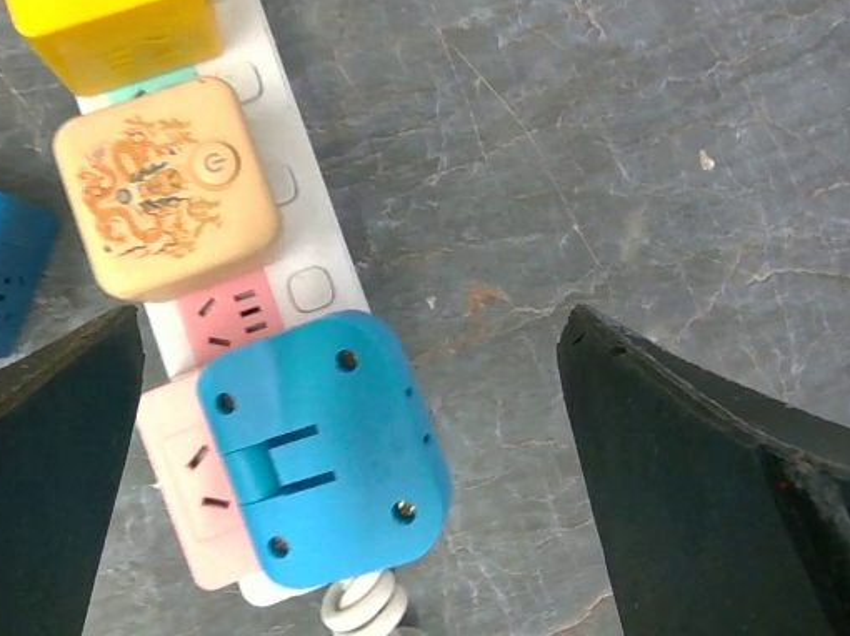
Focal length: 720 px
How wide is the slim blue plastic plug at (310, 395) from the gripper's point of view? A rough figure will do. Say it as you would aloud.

five centimetres

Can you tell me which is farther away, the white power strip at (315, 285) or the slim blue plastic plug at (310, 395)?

the white power strip

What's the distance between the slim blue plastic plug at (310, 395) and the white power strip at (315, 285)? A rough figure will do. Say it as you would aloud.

nine centimetres

